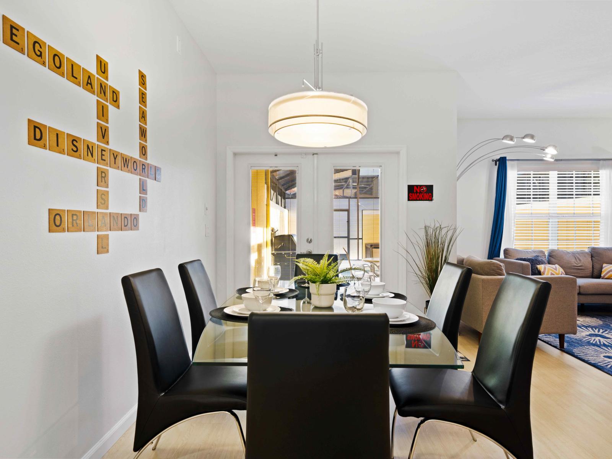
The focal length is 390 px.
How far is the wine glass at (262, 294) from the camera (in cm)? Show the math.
Edge pixels: (261, 277), (262, 311)
Physical size ≈ 14.8 cm
Size in pixels = √((262 − 261)² + (311 − 277)²) = 34 px
Distance = focal length × physical size ÷ size in pixels = 390 × 14.8 ÷ 34 = 169.8 cm
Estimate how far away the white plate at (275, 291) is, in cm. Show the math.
Edge pixels: (246, 290), (288, 290)
Physical size ≈ 26.3 cm
Size in pixels = 288 − 246 = 42 px
Distance = focal length × physical size ÷ size in pixels = 390 × 26.3 ÷ 42 = 244.2 cm
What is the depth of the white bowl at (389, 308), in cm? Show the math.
Edge pixels: (372, 303), (405, 304)
Physical size ≈ 14.6 cm
Size in pixels = √((405 − 372)² + (304 − 303)²) = 33 px
Distance = focal length × physical size ÷ size in pixels = 390 × 14.6 ÷ 33 = 172.5 cm
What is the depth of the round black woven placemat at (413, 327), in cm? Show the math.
Edge pixels: (389, 330), (435, 323)
Physical size ≈ 19.1 cm
Size in pixels = √((435 − 389)² + (330 − 323)²) = 47 px
Distance = focal length × physical size ÷ size in pixels = 390 × 19.1 ÷ 47 = 158.5 cm
